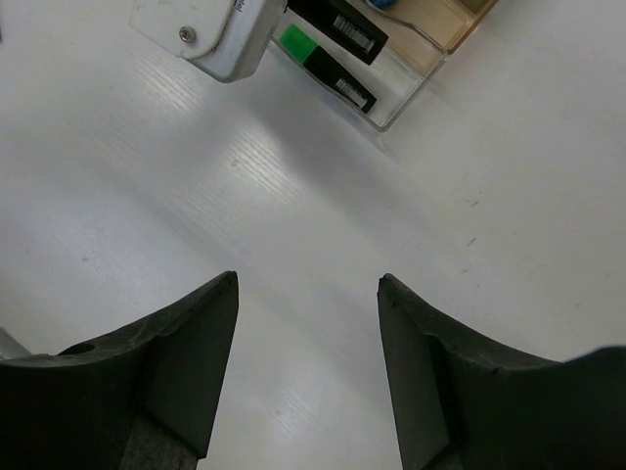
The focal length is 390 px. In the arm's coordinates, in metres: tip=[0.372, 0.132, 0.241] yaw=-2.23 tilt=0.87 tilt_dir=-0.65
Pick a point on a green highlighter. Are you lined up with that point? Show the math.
Green highlighter: at (305, 51)
Going straight down, the gripper lands at: (317, 252)
Error right in the picture: about -0.011 m
Error up in the picture: about 0.182 m
Picture right, in the arm's axes = (cos(yaw), sin(yaw)) = (cos(-2.23), sin(-2.23)) = (-0.612, -0.790)
Picture up, in the arm's axes = (-sin(yaw), cos(yaw)) = (0.790, -0.612)
Move = error right * picture right + error up * picture up = -0.011 * (-0.612, -0.790) + 0.182 * (0.790, -0.612) = (0.151, -0.103) m
Target = tip + move = (0.372, 0.132) + (0.151, -0.103) = (0.523, 0.029) m
Length of the move = sqrt(0.151^2 + (-0.103)^2) = 0.183 m
Lined up (within 0.02 m)? 0.183 >= 0.02, so no
